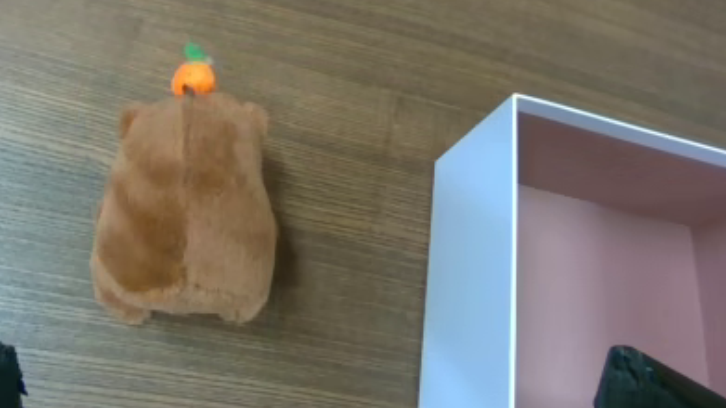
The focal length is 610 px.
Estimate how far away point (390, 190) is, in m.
0.359
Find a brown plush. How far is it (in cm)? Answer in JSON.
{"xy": [182, 262], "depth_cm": 23.8}
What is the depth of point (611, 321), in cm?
36.0
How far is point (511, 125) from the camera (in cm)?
28.5
